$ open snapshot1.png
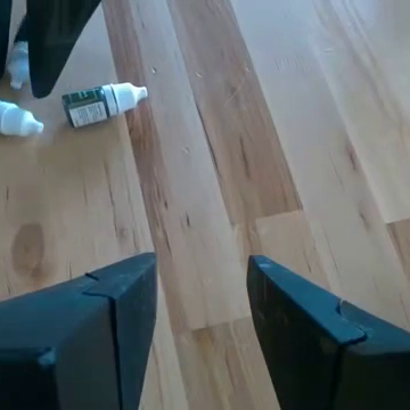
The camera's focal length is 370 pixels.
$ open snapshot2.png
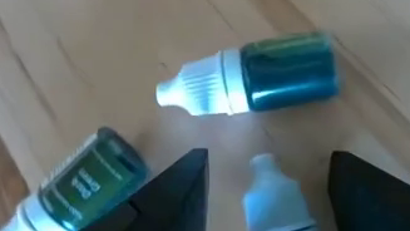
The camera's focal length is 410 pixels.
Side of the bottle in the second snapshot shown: right.
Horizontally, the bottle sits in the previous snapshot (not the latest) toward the left.
